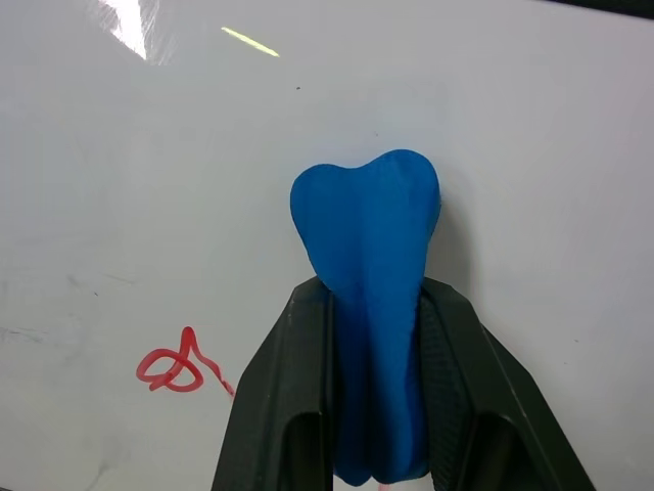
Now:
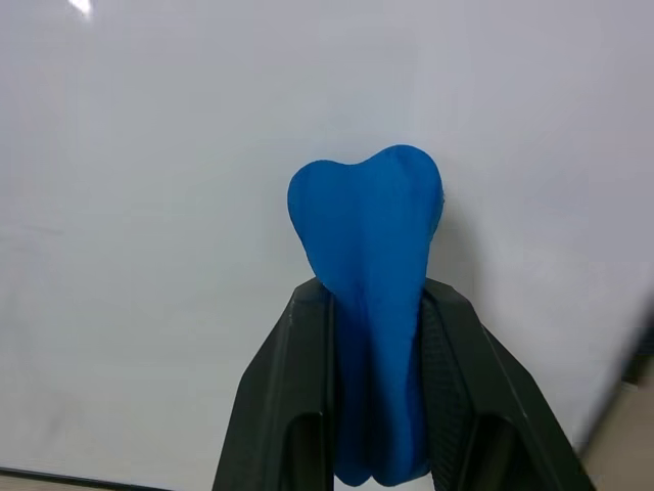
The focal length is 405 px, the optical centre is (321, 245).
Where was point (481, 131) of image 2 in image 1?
[588, 235]
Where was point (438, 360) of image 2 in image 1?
on the gripper
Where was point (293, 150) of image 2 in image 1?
hidden
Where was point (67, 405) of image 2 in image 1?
[110, 453]
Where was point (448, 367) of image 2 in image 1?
on the gripper
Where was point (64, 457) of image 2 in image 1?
out of view
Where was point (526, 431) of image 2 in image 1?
on the gripper
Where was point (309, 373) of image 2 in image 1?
on the gripper
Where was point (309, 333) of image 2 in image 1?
on the gripper
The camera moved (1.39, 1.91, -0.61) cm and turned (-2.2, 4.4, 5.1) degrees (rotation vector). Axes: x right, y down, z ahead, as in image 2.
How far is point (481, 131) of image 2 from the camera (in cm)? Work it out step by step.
Match in image 1: (588, 235)
Lens distortion: small
Corrected for the turn = (588, 235) rotated by (2.2, -4.4, -5.1) degrees = (544, 199)
Disparity in y = 199 − 131 = 68 px
Pixels from centre = 199 − 245 = -46 px
Depth = (focal length × move down − pixels from centre × move ahead) ÷ disparity = (405 × 1.91 − (-46) × (-0.61)) ÷ 68 = (773.55 − 28.06) ÷ 68 = 745.49 ÷ 68 = 11.0 cm
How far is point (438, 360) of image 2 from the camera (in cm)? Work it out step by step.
Match in image 1: it moves with the camera, so can't triangulate
Depth ≈ 7.0 cm
